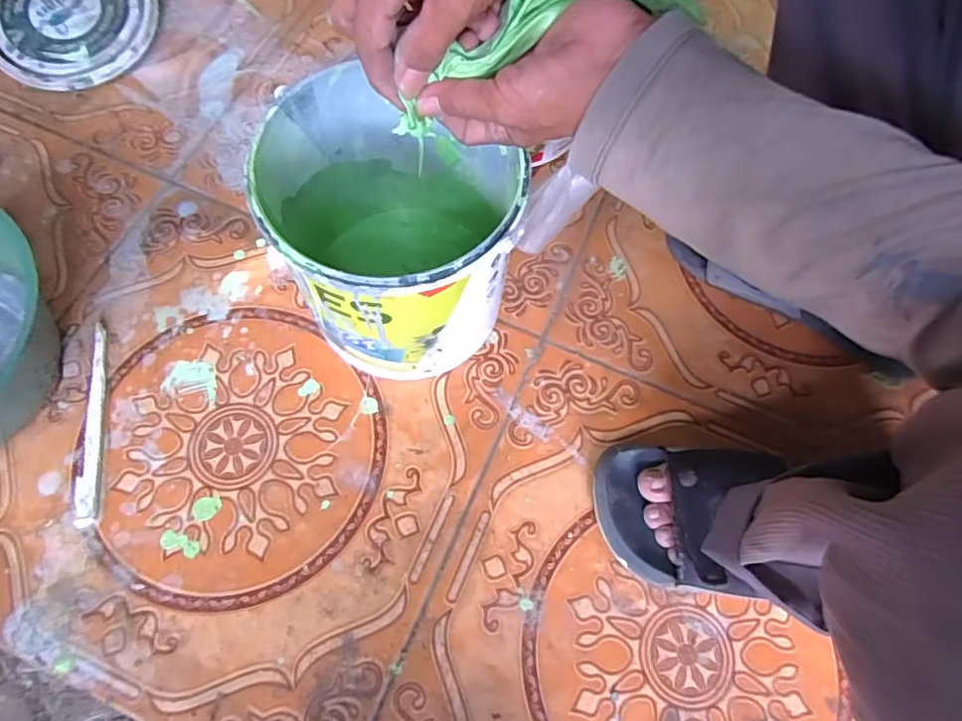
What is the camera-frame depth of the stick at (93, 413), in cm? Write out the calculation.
Edges: (99, 321), (84, 528)
True size parallel to the image plane ≈ 17.5 cm
Apparent size = √((99 − 84)² + (528 − 321)²) = 208 px
Focal length ≈ 570 px
Depth = focal length × true size ÷ apparent size = 570 × 17.5 ÷ 208 = 48.0 cm
